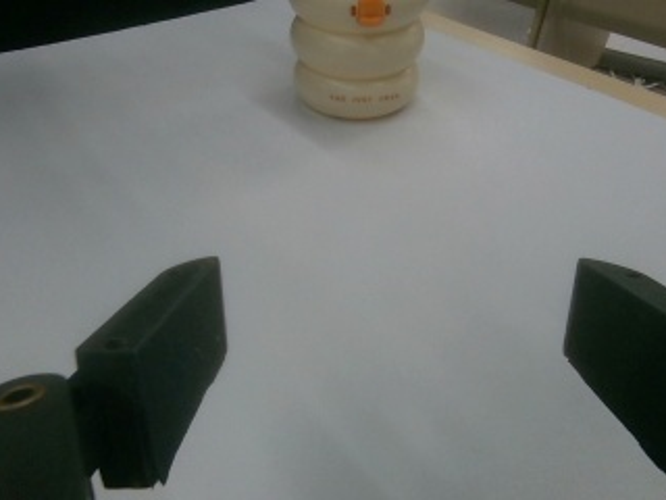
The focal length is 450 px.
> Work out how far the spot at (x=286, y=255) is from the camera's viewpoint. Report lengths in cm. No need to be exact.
25 centimetres
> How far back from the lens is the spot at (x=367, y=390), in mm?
194 millimetres
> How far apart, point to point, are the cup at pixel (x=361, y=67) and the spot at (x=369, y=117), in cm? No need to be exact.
4 centimetres
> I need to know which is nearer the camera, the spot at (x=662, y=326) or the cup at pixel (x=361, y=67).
the spot at (x=662, y=326)
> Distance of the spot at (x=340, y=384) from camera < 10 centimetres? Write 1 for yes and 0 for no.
0
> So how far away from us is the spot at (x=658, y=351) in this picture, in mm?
74 millimetres
